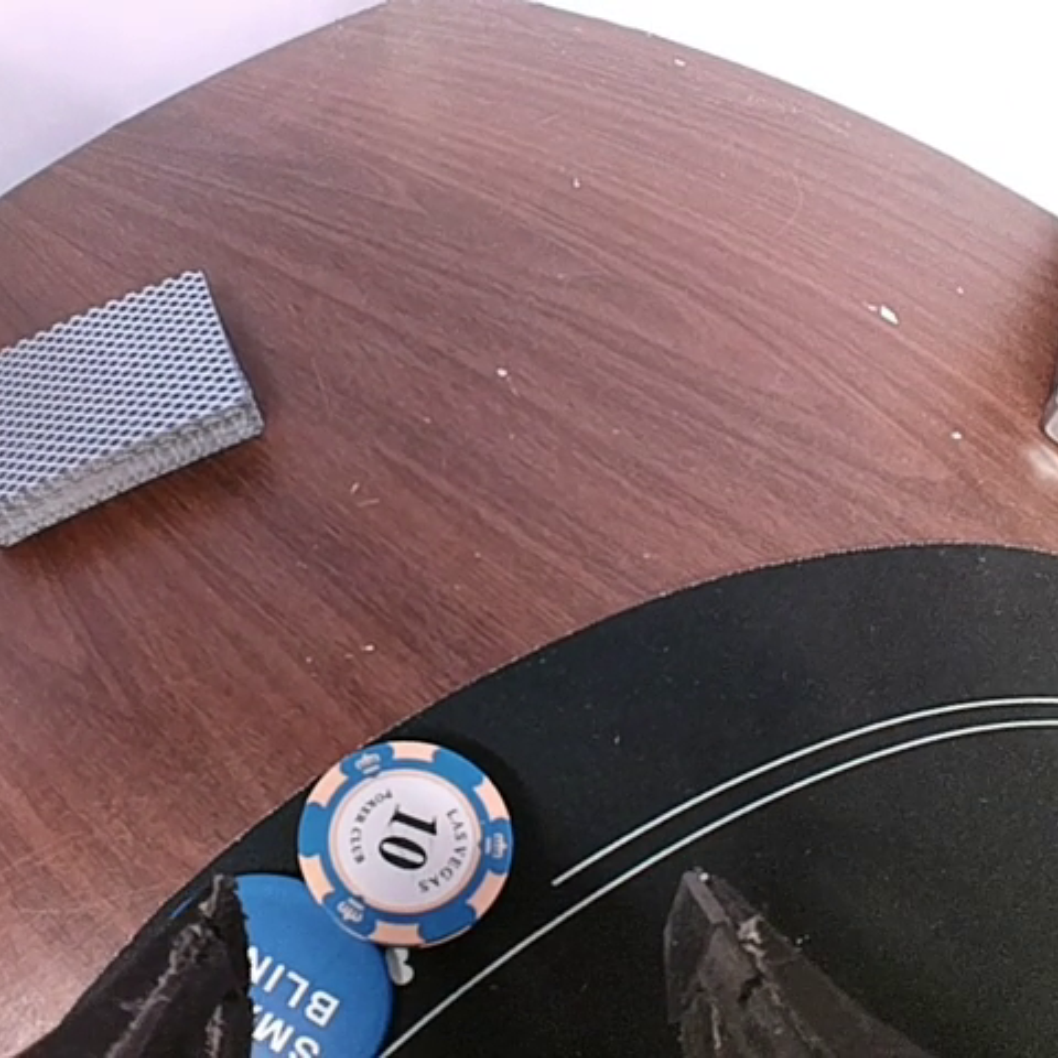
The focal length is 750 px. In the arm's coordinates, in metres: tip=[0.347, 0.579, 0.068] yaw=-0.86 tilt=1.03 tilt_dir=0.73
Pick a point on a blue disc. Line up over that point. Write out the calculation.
Blue disc: at (320, 986)
Spot straight below the gripper: (473, 943)
Error right in the picture ≈ -0.028 m
Error up in the picture ≈ -0.009 m
Picture right, in the arm's axes = (cos(yaw), sin(yaw)) = (cos(-0.86), sin(-0.86)) = (0.652, -0.758)
Picture up, in the arm's axes = (-sin(yaw), cos(yaw)) = (0.758, 0.652)
Move = error right × picture right + error up × picture up = -0.028 × (0.652, -0.758) + (-0.009) × (0.758, 0.652) = (-0.025, 0.015) m
Target = tip + move = (0.347, 0.579) + (-0.025, 0.015) = (0.322, 0.594) m
Length of the move = √((-0.025)² + 0.015²) = 0.029 m
Lined up already (within 0.02 m)? 0.029 ≥ 0.02, so no
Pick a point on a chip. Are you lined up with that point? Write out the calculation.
Chip: at (404, 827)
Spot straight below the gripper: (473, 943)
Error right in the picture ≈ -0.012 m
Error up in the picture ≈ 0.022 m
Picture right, in the arm's axes = (cos(yaw), sin(yaw)) = (cos(-0.86), sin(-0.86)) = (0.652, -0.758)
Picture up, in the arm's axes = (-sin(yaw), cos(yaw)) = (0.758, 0.652)
Move = error right × picture right + error up × picture up = -0.012 × (0.652, -0.758) + 0.022 × (0.758, 0.652) = (0.009, 0.023) m
Target = tip + move = (0.347, 0.579) + (0.009, 0.023) = (0.356, 0.602) m
Length of the move = √(0.009² + 0.023²) = 0.025 m
Lined up (within 0.02 m)? 0.025 ≥ 0.02, so no
